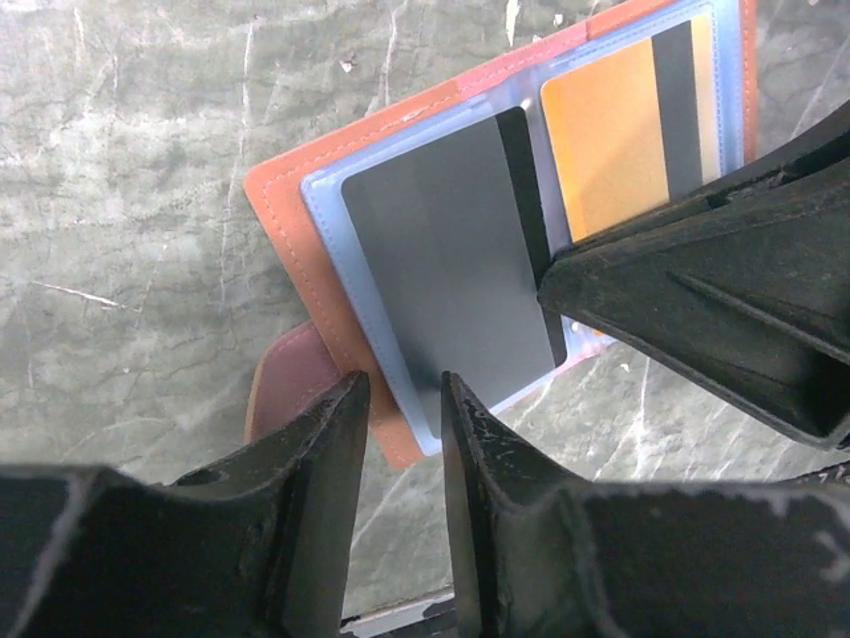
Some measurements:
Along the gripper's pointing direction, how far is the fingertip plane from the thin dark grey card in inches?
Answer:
1.0 inches
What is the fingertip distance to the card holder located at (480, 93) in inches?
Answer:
3.2 inches
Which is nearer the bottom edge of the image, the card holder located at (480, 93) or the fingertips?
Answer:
the fingertips
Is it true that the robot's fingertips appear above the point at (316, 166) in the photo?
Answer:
no
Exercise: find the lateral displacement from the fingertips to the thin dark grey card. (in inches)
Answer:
0.2 inches to the right
